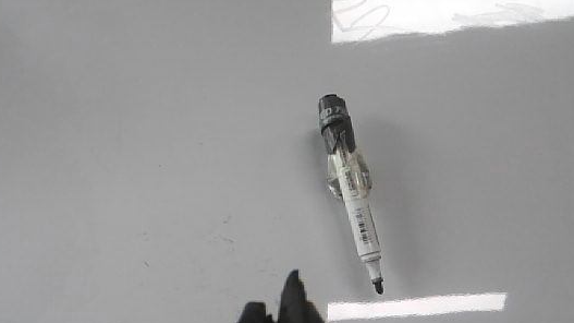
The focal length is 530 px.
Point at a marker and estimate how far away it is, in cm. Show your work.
Pixel: (350, 181)
Edge pixels: (325, 96), (381, 294)
Size in the image = sqrt((381 - 325)^2 + (294 - 96)^2) = 206 px
Physical size ≈ 13.6 cm
Depth = focal length * physical size / size in the image = 530 * 13.6 / 206 = 35.0 cm
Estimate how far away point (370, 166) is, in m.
0.381
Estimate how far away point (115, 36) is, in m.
0.410
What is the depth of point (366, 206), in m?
0.352
